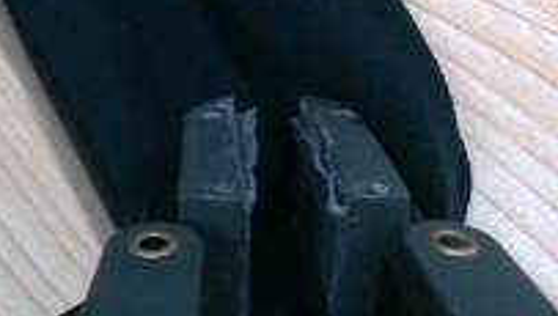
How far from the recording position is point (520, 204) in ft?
0.378

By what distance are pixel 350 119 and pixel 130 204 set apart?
1.48 inches

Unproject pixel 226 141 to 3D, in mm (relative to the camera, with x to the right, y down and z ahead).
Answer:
(-8, -2, 86)

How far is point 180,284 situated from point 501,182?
0.075 m

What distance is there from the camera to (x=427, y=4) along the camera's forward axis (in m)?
0.137

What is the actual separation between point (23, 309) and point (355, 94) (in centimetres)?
7.0

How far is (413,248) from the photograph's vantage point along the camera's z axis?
0.072m

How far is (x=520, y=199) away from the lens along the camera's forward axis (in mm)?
116

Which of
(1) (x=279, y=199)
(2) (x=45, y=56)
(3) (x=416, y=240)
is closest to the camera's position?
(3) (x=416, y=240)

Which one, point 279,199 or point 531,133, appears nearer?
point 279,199

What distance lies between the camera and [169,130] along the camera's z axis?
0.099 metres

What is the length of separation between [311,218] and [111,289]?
0.032 metres

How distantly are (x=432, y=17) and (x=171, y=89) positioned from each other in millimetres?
64

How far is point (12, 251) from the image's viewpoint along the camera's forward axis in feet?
0.361

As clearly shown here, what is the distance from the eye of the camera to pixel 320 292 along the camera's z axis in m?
0.082

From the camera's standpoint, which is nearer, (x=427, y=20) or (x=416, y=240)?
(x=416, y=240)

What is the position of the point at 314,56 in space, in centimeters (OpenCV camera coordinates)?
(0.6, -1.7, 10.1)

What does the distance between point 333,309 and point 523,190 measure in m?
0.055

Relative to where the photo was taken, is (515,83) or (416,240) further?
(515,83)

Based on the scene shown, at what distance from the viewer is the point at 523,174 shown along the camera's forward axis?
118mm

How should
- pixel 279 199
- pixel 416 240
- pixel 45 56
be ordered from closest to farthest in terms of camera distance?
pixel 416 240, pixel 279 199, pixel 45 56

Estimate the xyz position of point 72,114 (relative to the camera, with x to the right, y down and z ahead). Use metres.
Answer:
(-0.039, -0.008, 0.110)

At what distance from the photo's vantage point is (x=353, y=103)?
98 millimetres
